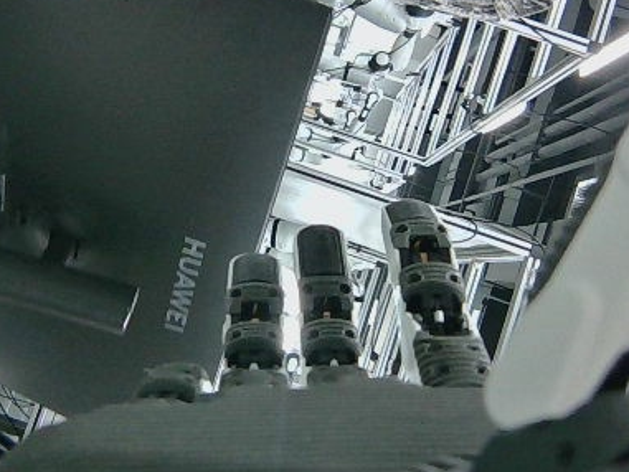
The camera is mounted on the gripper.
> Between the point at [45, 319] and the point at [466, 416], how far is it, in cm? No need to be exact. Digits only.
67
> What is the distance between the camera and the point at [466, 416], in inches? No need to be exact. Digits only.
4
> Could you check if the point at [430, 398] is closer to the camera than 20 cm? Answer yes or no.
Yes.
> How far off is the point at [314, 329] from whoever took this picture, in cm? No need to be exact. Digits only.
23
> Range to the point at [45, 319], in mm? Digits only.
723
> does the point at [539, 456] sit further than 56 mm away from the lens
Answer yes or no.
Yes.
